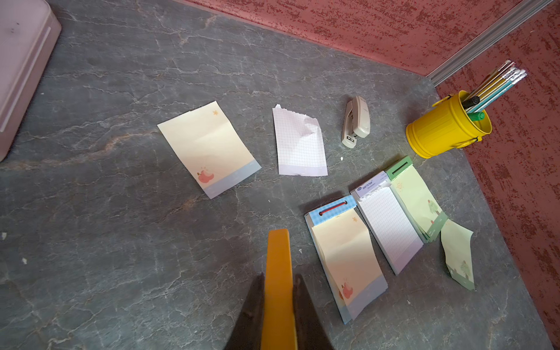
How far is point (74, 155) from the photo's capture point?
0.725 ft

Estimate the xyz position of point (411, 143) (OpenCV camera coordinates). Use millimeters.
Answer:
(320, -68, 471)

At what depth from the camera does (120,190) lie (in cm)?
22.6

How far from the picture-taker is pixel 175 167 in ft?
0.84

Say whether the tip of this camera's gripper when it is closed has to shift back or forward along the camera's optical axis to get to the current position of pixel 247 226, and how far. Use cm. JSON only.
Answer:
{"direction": "forward", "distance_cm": 17.1}

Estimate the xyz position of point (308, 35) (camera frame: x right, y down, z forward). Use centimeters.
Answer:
(7.5, -31.9, 48.5)

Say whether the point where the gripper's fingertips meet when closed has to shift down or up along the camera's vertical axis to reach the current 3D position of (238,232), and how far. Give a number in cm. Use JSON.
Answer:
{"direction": "down", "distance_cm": 2.2}

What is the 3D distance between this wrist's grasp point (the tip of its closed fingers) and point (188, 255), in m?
0.17

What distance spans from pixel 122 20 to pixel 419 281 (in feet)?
2.05

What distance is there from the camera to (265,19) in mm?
438

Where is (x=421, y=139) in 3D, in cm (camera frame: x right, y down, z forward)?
(33.0, -7.3, 45.1)

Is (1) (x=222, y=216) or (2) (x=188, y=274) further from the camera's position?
(1) (x=222, y=216)

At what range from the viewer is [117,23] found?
0.968ft

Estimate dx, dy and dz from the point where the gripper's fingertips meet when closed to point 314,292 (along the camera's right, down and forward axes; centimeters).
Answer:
(5.0, 10.2, 17.3)

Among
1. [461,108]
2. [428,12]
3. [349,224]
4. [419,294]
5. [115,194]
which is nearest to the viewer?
[115,194]

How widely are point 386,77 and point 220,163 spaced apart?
516mm

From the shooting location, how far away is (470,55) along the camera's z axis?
0.59 metres

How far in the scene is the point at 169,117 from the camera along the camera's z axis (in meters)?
0.28

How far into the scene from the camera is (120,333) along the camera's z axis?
0.19 metres

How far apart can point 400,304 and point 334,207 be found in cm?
18.3

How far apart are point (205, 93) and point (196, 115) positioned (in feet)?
0.14

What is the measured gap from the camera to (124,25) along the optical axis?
0.976 feet

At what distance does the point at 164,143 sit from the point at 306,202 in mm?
219

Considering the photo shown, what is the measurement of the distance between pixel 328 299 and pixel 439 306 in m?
0.23

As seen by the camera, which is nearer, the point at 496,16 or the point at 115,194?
the point at 115,194

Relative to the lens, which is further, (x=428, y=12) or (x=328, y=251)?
(x=428, y=12)

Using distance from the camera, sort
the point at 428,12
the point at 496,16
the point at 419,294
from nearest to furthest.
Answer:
the point at 419,294
the point at 428,12
the point at 496,16
